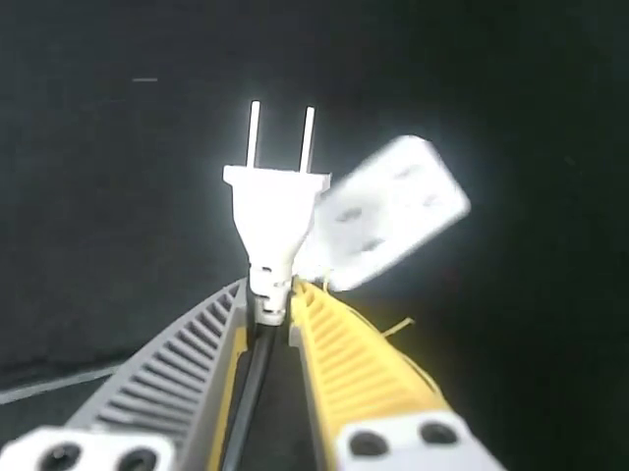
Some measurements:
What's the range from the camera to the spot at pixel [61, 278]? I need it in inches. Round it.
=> 7
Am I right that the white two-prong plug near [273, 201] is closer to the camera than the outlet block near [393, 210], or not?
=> Yep
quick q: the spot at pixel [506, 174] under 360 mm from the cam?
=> Yep
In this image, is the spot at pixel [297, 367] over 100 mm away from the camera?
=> Yep
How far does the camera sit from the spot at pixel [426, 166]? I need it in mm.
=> 144
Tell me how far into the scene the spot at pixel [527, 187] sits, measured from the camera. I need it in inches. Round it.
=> 6
